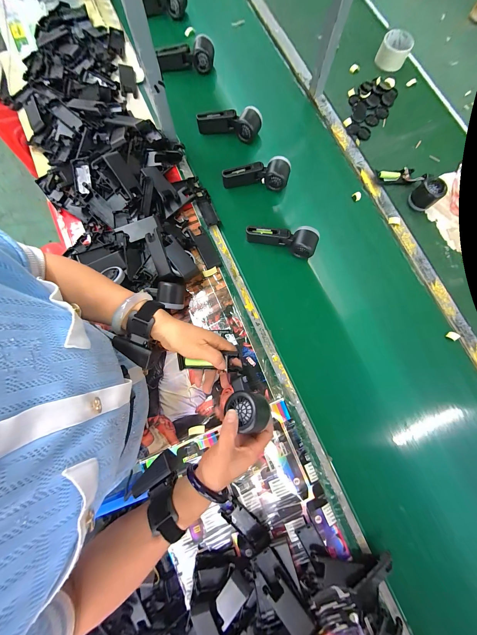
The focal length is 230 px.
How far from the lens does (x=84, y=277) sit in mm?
320

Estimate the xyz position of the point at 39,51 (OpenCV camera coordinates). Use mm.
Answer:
(-548, -733, 632)

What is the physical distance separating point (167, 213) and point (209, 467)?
529 mm

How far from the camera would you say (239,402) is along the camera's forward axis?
333mm

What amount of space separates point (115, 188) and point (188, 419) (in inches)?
21.41

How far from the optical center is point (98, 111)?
0.571m

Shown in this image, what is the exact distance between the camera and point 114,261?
496mm

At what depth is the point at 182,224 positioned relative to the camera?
0.556 m

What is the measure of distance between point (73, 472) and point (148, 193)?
0.538 meters

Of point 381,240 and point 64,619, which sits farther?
point 381,240

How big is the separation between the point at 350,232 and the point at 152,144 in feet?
1.799

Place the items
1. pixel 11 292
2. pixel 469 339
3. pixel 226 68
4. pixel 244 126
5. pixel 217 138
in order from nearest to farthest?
pixel 11 292 < pixel 469 339 < pixel 244 126 < pixel 217 138 < pixel 226 68

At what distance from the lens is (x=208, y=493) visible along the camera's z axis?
30.9 cm

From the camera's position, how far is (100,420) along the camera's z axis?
235mm

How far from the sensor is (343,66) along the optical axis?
0.647 meters

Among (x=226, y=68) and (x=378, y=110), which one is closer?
(x=378, y=110)

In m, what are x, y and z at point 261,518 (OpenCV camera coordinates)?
(0.045, 0.394, 0.449)

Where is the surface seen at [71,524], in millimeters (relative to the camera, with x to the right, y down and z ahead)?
(-136, 168, 186)

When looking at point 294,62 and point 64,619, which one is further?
point 294,62

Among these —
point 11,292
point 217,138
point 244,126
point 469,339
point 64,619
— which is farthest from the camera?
point 217,138

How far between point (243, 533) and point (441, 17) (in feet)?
10.016

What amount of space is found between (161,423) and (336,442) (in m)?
0.470

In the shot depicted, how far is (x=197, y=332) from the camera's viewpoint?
1.100ft
